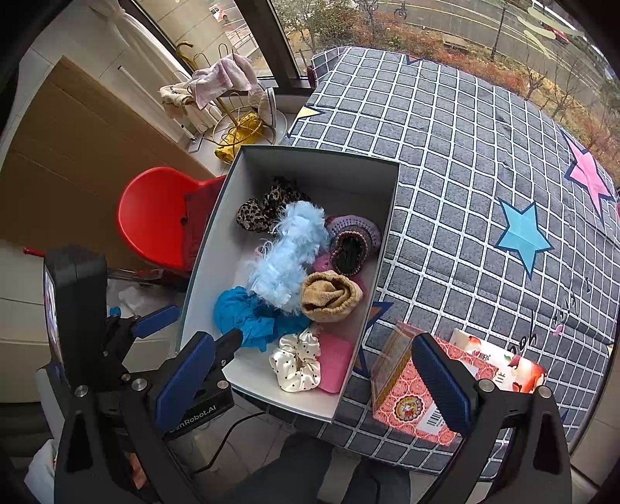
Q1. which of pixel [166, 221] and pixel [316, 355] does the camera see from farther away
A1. Looks like pixel [166, 221].

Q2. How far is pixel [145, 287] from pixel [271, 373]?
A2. Roughly 950 mm.

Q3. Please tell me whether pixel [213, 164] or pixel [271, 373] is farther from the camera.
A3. Pixel [213, 164] is the farther one.

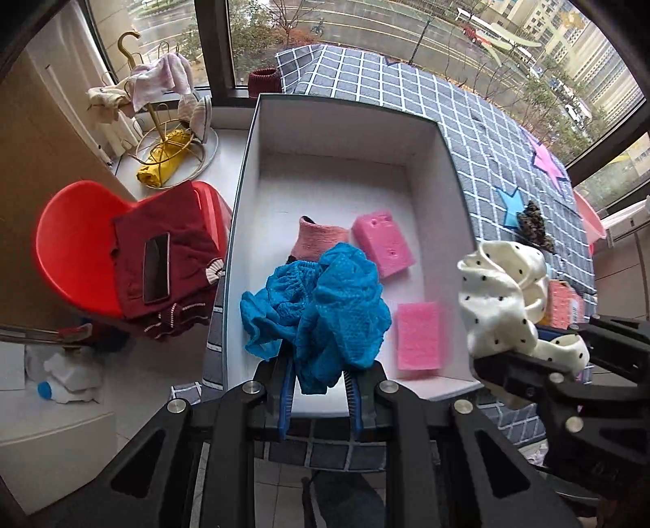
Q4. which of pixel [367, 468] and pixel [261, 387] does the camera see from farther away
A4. Looks like pixel [367, 468].

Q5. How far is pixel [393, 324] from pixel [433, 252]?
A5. Roughly 92 mm.

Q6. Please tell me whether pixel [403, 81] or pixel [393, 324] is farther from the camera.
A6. Pixel [403, 81] is the farther one.

